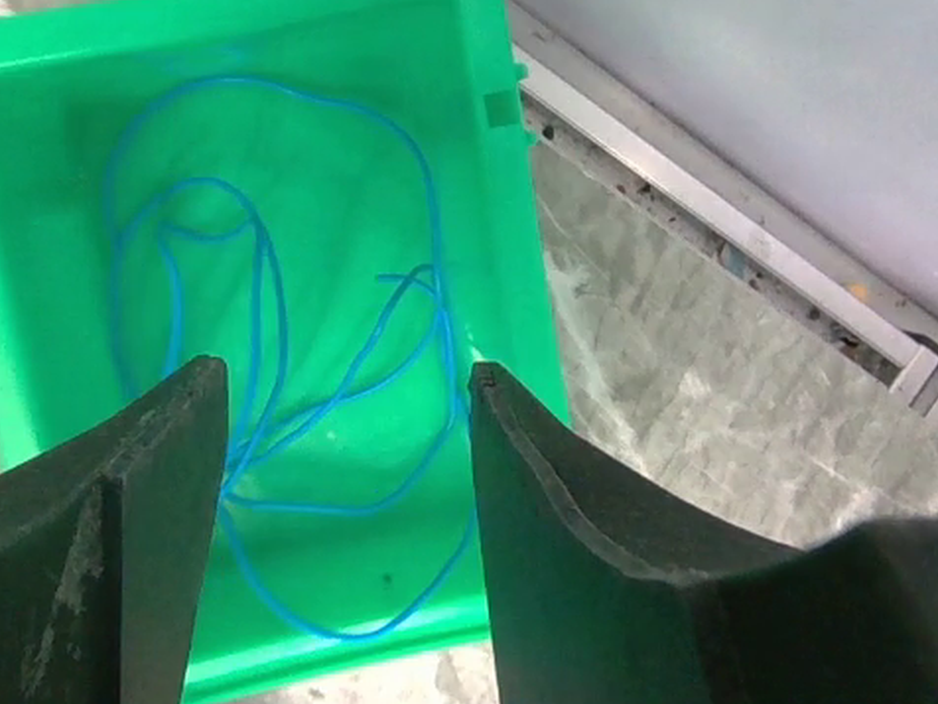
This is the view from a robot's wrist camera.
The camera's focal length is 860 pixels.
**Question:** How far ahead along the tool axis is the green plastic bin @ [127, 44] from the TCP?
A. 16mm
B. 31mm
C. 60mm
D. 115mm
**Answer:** C.

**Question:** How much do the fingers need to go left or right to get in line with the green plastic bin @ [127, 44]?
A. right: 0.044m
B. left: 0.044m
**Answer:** B.

